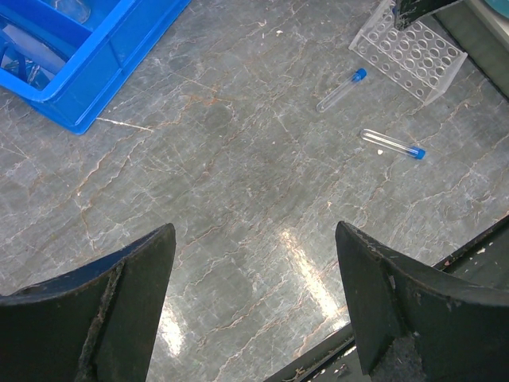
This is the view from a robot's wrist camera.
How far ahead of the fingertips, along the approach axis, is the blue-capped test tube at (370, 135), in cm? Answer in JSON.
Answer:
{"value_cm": 22.3}
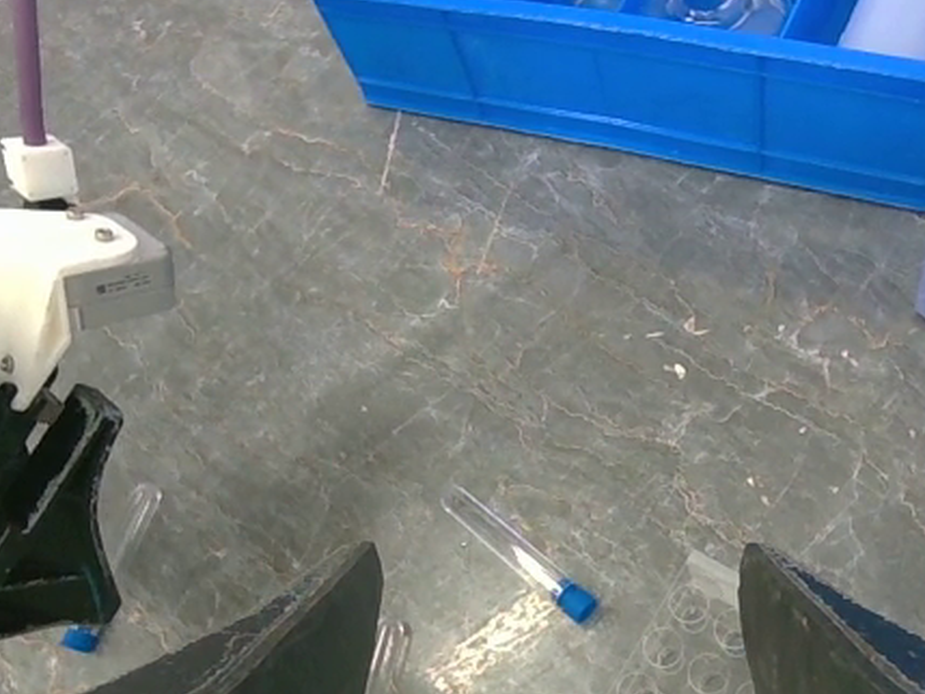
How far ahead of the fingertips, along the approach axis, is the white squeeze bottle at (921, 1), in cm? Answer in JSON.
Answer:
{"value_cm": 32.4}
